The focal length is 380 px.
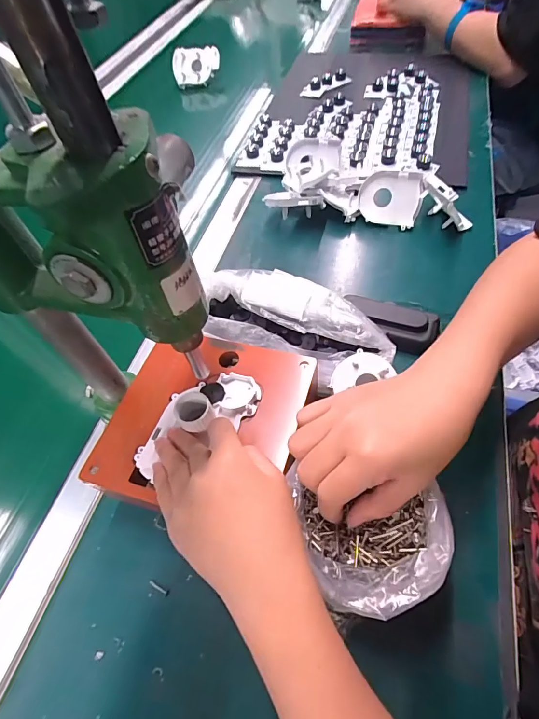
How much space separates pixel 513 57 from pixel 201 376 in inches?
33.12

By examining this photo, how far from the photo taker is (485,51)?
0.702 meters

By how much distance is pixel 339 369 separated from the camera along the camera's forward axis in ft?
1.171

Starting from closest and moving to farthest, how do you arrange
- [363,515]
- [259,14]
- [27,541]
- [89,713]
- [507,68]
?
[363,515] < [89,713] < [27,541] < [507,68] < [259,14]

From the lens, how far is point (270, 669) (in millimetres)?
190

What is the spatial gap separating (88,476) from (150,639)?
0.435ft

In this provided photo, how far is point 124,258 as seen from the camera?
18.0 cm

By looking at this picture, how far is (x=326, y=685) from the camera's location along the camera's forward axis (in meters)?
0.189

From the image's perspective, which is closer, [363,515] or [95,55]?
[363,515]

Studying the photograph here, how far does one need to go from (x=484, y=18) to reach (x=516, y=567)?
87.4cm

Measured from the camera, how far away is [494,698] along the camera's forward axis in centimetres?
23.7

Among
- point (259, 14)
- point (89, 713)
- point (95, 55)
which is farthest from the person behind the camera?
point (95, 55)

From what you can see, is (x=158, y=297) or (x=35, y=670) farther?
(x=35, y=670)

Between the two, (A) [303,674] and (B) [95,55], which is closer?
(A) [303,674]

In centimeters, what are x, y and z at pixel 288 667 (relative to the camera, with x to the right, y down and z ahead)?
(1.0, 16.0, 18.9)

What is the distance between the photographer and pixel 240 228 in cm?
55.7

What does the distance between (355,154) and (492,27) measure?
369 millimetres

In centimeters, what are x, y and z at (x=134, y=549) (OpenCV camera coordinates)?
(-11.5, 16.3, 32.1)

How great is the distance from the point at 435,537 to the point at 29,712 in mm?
310

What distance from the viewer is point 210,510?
0.689 ft

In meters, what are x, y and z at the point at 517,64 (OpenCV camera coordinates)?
(0.452, -0.535, 0.708)

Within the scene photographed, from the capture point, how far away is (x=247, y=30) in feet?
4.419

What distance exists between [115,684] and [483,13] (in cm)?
105.0
